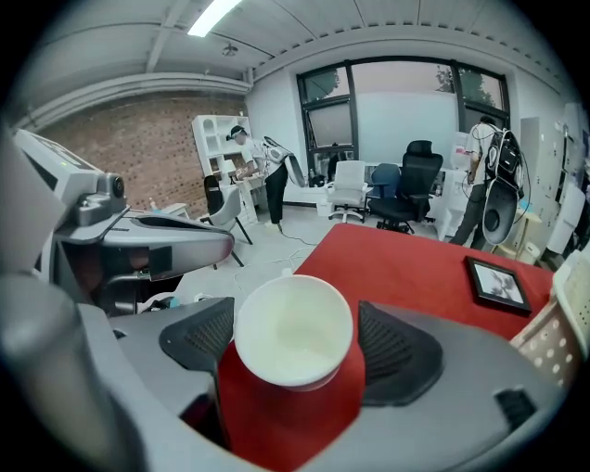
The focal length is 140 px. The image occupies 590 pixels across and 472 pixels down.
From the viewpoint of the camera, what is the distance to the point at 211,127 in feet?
5.47

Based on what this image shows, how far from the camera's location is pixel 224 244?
0.12m

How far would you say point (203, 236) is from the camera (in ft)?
0.33

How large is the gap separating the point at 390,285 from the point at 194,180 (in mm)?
2672

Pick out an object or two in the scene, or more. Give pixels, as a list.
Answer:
- cup (292,330)

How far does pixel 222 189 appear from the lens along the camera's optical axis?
190.0 centimetres

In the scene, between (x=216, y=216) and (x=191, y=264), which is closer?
(x=191, y=264)

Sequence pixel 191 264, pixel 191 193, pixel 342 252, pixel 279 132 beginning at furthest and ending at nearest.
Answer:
pixel 279 132
pixel 191 193
pixel 342 252
pixel 191 264

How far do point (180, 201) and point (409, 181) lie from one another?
311.4 cm

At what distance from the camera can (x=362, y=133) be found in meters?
1.83

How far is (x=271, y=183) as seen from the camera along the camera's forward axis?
170.3 centimetres

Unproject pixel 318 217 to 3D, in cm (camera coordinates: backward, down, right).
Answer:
(-229.2, -30.8, 39.2)

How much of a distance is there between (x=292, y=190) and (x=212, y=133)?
5.758ft

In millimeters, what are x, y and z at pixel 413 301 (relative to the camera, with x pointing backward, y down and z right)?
(-162, 99, 176)

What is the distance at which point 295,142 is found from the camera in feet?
7.27

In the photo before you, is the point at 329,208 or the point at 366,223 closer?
the point at 366,223

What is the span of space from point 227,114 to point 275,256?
2737 millimetres

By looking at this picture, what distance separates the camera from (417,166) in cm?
108.6
